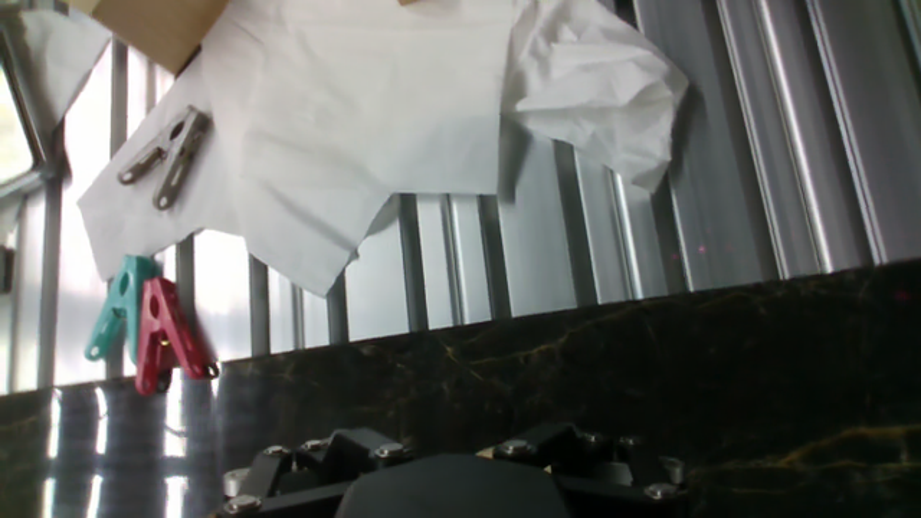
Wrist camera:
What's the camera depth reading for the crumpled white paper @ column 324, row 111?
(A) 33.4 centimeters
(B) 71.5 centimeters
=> A
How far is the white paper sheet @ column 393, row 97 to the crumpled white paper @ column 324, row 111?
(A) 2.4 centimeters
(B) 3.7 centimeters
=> B
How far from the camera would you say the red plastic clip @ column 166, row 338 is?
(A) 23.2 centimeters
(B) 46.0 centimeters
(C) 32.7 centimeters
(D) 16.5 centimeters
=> C
